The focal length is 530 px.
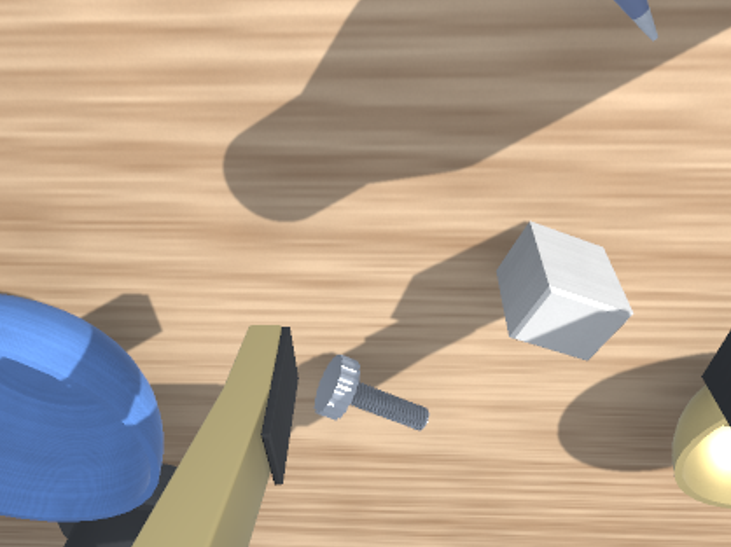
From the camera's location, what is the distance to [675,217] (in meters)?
0.16

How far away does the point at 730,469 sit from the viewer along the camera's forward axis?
0.22 m

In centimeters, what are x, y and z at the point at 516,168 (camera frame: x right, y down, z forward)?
(4.4, -3.0, 15.3)

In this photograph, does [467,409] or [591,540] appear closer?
[467,409]

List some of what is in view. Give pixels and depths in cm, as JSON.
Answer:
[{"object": "bowl", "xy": [39, 420], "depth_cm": 23.4}, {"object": "block", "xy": [560, 292], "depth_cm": 13.9}, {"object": "bolt", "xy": [364, 397], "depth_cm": 20.2}]

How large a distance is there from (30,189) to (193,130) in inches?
2.33

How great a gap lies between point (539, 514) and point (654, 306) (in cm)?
15.8

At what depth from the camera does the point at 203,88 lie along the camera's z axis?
0.14 meters

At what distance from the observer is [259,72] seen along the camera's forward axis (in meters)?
0.14

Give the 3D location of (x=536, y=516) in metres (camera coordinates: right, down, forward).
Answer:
(0.094, 0.134, 0.285)

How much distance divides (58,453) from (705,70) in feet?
0.90

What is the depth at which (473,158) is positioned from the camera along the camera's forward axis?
5.96 inches

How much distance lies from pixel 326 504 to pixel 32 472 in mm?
140

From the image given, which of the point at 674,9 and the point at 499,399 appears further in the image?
the point at 499,399

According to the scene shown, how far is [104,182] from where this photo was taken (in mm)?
165

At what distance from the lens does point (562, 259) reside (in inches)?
5.97

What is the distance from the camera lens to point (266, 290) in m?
0.19
